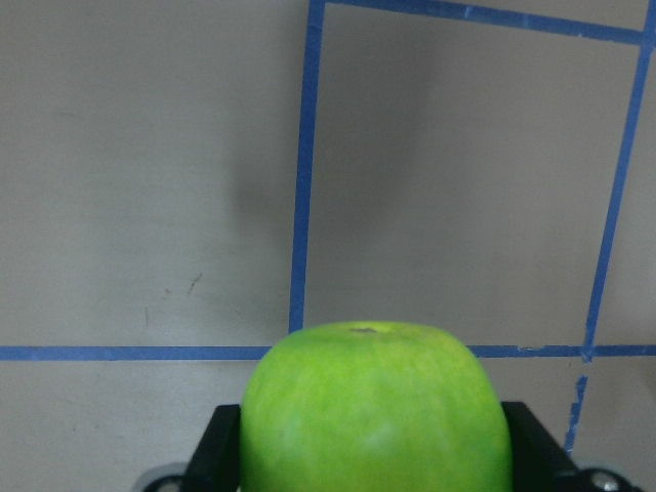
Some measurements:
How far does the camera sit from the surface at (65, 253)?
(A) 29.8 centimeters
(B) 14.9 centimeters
A
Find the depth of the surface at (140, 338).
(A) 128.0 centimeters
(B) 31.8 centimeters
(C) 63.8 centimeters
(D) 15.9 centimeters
B
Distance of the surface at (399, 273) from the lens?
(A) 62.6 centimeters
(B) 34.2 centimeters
B
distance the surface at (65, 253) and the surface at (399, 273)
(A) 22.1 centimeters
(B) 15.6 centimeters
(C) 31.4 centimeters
A
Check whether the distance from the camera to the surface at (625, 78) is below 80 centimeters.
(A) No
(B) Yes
B
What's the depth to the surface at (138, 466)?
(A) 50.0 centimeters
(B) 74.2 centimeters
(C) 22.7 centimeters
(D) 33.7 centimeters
D
